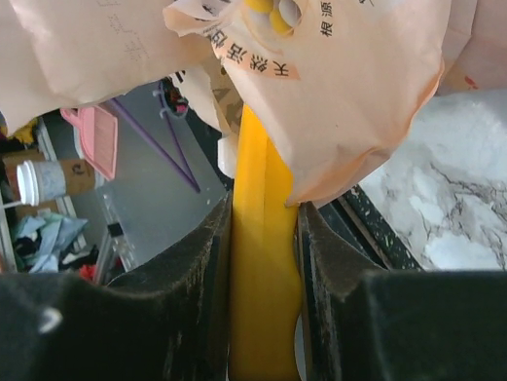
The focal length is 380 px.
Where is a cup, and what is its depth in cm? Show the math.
Location: (46, 180)
Opposite edges: (52, 161), (60, 196)
Apparent size = √((60 - 52)² + (196 - 161)²) = 36 px
Physical size ≈ 7.3 cm
Depth = focal length · physical size / apparent size = 380 · 7.3 / 36 = 77.1 cm
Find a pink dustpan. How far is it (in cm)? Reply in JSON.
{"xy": [96, 123], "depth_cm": 75.3}
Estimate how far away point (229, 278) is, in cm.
11.1
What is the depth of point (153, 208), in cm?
64.4
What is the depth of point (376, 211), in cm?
30.6
